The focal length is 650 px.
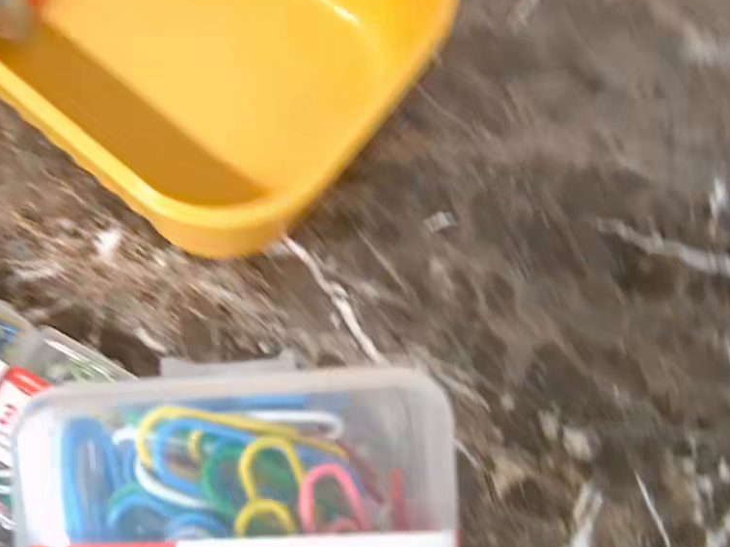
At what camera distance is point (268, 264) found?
11.48 inches

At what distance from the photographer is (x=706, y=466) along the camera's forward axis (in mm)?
304

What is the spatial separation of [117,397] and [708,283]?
1.046ft

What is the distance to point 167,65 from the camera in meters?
0.308

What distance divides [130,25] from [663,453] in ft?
0.995

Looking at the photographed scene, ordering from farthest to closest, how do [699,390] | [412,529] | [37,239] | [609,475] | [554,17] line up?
[554,17], [699,390], [609,475], [37,239], [412,529]

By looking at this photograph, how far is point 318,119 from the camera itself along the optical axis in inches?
12.30

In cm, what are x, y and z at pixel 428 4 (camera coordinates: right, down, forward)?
(2.2, -9.9, 28.4)

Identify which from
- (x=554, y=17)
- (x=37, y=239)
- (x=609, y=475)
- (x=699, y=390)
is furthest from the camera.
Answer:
(x=554, y=17)

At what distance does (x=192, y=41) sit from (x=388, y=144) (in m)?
0.104

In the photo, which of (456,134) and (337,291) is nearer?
(337,291)

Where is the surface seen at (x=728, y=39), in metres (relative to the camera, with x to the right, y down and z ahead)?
(0.177, -0.106, 0.381)

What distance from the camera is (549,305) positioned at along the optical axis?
0.313 meters

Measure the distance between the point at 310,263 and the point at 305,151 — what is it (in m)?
0.049

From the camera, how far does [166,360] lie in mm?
268

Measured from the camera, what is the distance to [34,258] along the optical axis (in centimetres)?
27.0

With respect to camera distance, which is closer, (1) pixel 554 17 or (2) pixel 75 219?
(2) pixel 75 219

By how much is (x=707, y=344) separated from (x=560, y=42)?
0.153 m

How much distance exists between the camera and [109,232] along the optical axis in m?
0.281

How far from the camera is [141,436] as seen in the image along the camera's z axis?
0.233 ft

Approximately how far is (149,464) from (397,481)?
0.028m

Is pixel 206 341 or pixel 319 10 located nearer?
pixel 206 341

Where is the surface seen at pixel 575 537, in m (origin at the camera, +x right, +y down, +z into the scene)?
(0.087, 0.105, 0.282)
